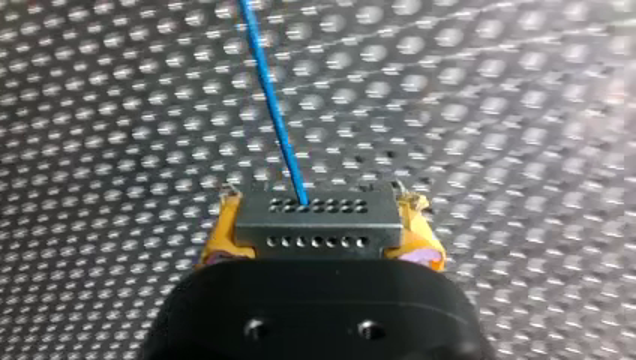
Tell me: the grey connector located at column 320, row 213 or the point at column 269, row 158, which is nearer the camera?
grey connector located at column 320, row 213

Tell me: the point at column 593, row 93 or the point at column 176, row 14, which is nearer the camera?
point at column 593, row 93

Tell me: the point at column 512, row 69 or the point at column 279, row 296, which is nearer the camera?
point at column 279, row 296

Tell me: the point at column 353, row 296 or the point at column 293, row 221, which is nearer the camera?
point at column 353, row 296

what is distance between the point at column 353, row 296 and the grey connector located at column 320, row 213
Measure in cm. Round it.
4

